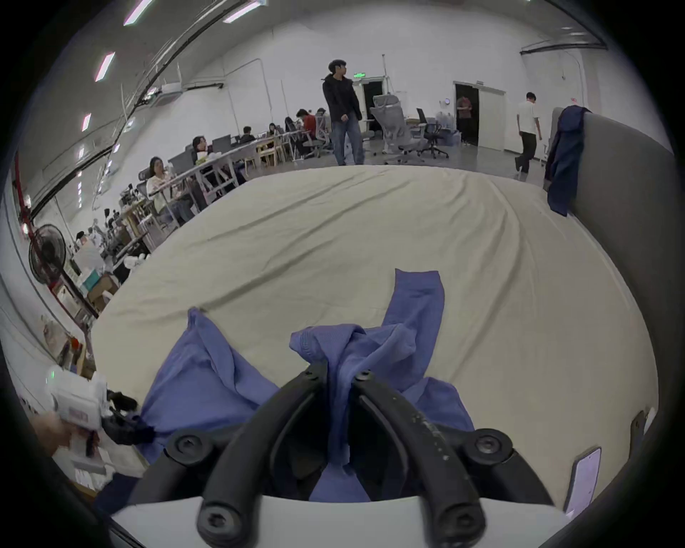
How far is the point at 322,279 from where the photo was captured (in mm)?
405

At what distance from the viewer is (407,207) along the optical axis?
0.585 m

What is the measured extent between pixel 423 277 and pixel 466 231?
0.228 metres

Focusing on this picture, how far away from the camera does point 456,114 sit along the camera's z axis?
4229mm

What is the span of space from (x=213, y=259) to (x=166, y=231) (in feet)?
8.023

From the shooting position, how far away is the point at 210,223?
0.781 meters

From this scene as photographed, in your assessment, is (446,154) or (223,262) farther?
(446,154)

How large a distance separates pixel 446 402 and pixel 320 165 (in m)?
4.088

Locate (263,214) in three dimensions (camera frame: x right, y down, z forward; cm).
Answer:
(-30.1, -22.9, 71.0)

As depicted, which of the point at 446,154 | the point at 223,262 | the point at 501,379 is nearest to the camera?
the point at 501,379

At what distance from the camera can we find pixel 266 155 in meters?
4.381

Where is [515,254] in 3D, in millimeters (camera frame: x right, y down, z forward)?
(413, -48, 368)

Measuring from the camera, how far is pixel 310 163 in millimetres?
3900

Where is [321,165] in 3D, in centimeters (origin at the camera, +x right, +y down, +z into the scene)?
(-40.0, -209.9, 351.2)

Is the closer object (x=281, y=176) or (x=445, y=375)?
(x=445, y=375)

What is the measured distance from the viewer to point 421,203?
0.598 metres

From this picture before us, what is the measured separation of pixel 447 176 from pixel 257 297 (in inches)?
36.46

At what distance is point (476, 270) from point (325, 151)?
4908mm

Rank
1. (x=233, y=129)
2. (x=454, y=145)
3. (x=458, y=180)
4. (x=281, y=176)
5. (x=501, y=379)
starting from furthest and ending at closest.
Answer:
(x=233, y=129)
(x=454, y=145)
(x=281, y=176)
(x=458, y=180)
(x=501, y=379)

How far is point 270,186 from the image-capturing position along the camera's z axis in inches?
40.66

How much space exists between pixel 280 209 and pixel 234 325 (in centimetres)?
50.1

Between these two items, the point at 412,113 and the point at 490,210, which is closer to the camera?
the point at 490,210

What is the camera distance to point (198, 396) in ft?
0.776
